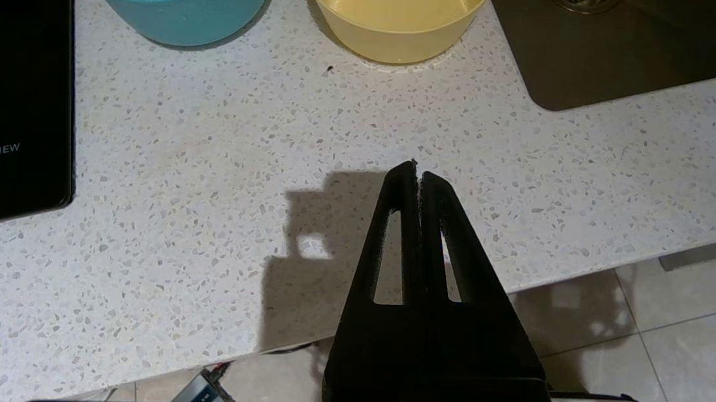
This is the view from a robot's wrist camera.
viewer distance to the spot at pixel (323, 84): 307 mm
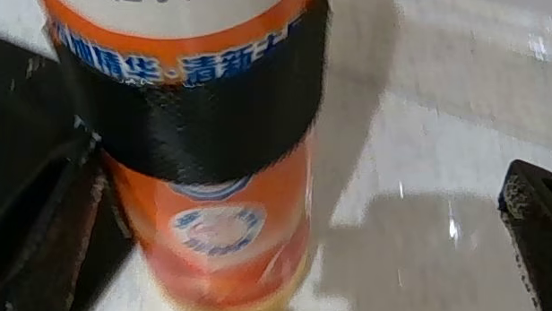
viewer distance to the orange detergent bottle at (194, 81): 93 mm
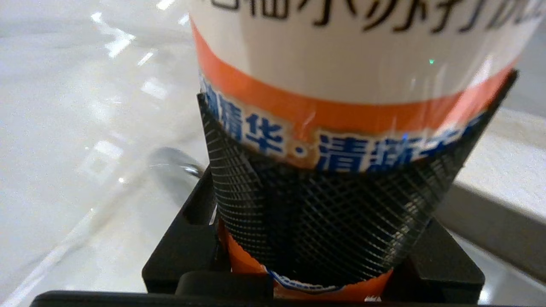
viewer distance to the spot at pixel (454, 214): 450 mm
